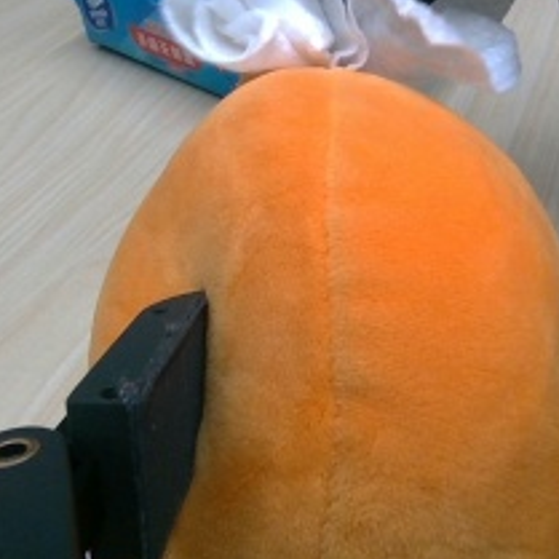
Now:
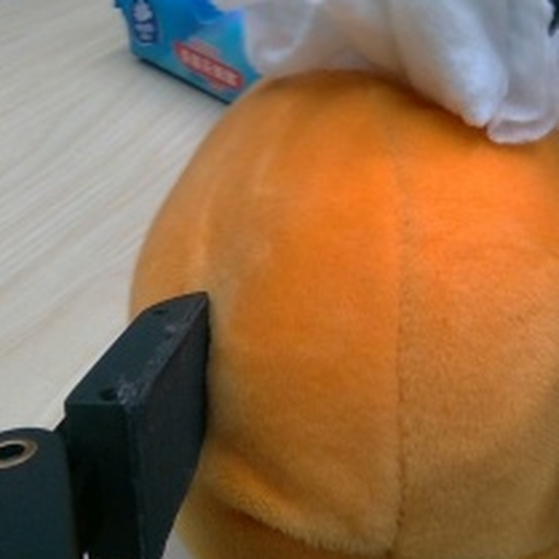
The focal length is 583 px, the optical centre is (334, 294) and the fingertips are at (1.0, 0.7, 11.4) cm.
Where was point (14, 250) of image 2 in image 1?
out of view
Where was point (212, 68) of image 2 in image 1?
[169, 49]
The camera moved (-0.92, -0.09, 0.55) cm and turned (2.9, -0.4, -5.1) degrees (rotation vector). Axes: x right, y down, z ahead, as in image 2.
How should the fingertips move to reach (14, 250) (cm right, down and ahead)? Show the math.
Match in image 1: out of view, so can't triangulate
Depth by eye ≈ 25.0 cm
Right of the camera = (x − centre x) × depth / focal length = (14 − 334) × 25.0 / 583 = -13.7 cm
Down from the camera = (y − centre y) × depth / focal length = (250 − 294) × 25.0 / 583 = -1.9 cm
From the fingertips = (right, down, depth) − fingertips = (-13.7, -1.9, 25.0) − (1.0, 0.7, 11.4) = (-14.7, -2.6, 13.6) cm
Between the fingers? no
